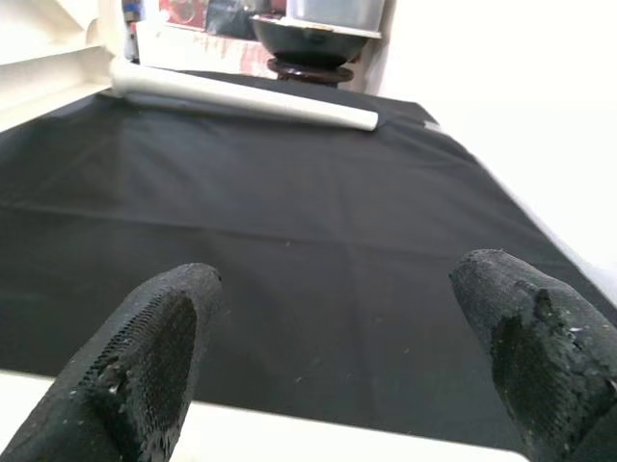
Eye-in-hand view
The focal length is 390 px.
The straight-line distance between the surface at (189, 99) and the surface at (332, 319) is 0.473 meters.
Comparing the surface at (351, 168) with the surface at (189, 99), the nearer to the camera is the surface at (351, 168).
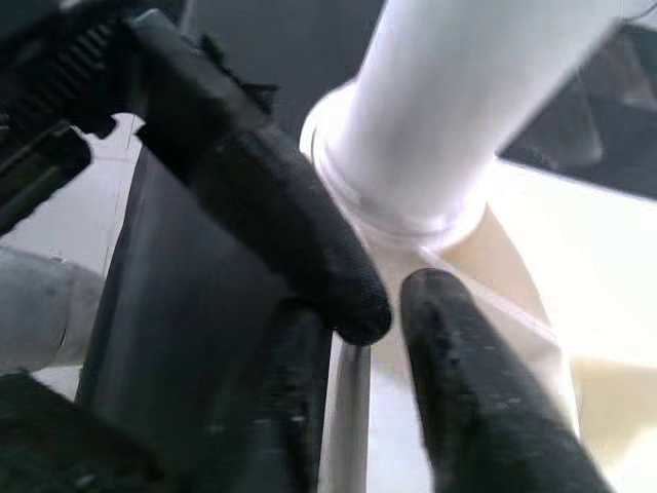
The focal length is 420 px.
The straight-line distance between the surface at (301, 235) and the surface at (325, 377) is 0.029 meters.
Comparing the surface at (293, 385) with the surface at (22, 206), the nearer to the camera is the surface at (293, 385).
